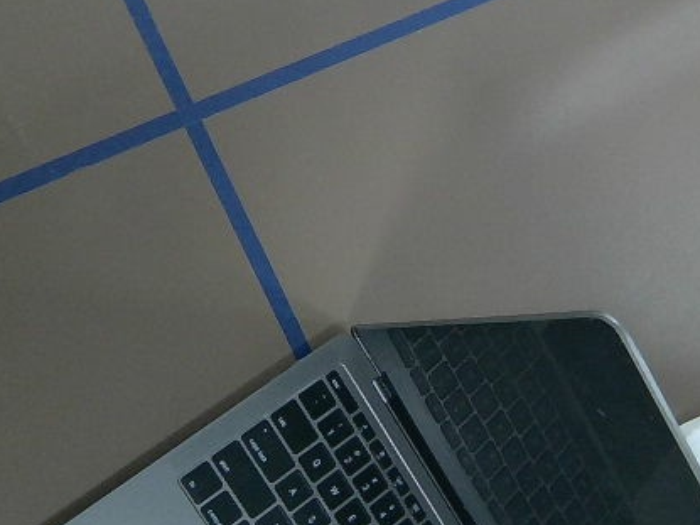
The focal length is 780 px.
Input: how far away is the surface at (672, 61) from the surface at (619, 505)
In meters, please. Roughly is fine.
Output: 0.33
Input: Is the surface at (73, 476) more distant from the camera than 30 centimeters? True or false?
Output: true
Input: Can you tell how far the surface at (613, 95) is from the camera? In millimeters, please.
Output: 507
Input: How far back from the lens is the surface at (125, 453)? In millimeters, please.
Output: 416
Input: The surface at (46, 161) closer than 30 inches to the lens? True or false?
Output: true
